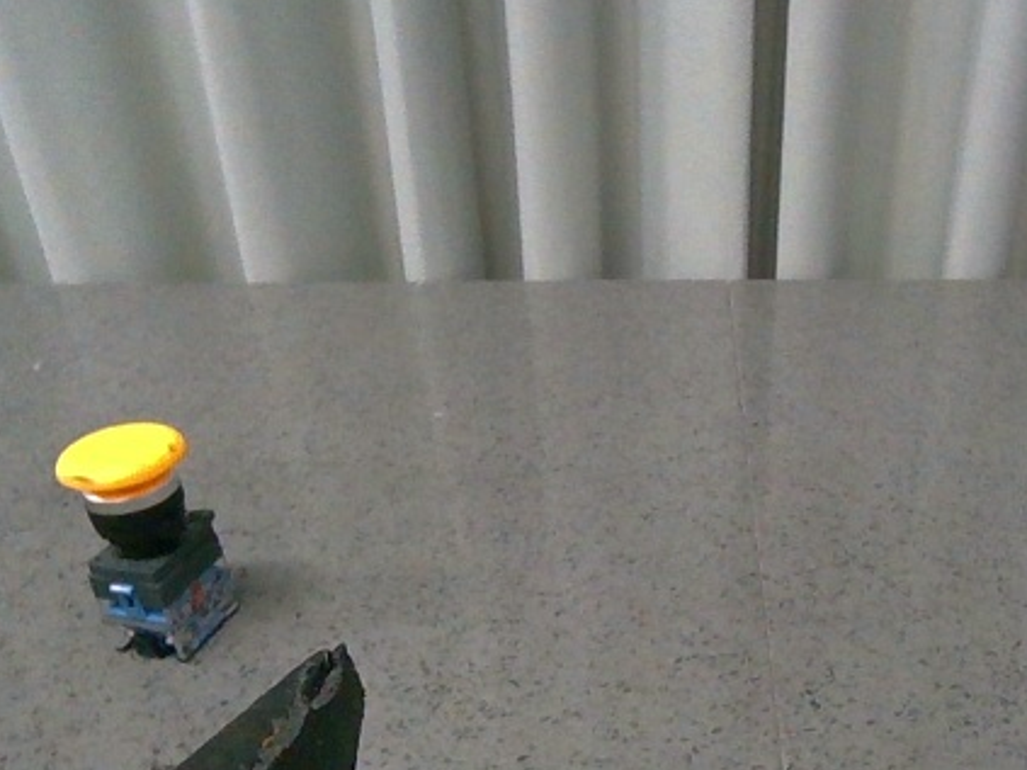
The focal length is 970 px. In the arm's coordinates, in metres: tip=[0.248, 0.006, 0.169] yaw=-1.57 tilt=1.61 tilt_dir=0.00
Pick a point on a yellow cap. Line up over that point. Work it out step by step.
Yellow cap: at (120, 462)
Where the gripper would land: below the image
Offset right in the image ~ -0.177 m
Offset up in the image ~ 0.193 m
Image right, in the arm's axes = (cos(yaw), sin(yaw)) = (cos(-1.57), sin(-1.57)) = (0.001, -1.000)
Image up, in the arm's axes = (-sin(yaw), cos(yaw)) = (1.000, 0.001)
Move = offset right * image right + offset up * image up = -0.177 * (0.001, -1.000) + 0.193 * (1.000, 0.001) = (0.193, 0.177) m
New position = tip + move = (0.248, 0.006) + (0.193, 0.177) = (0.441, 0.183) m
Length of the move = sqrt(0.193**2 + 0.177**2) = 0.262 m
Lined up before the move (within 0.02 m)? 0.262 >= 0.02, so no
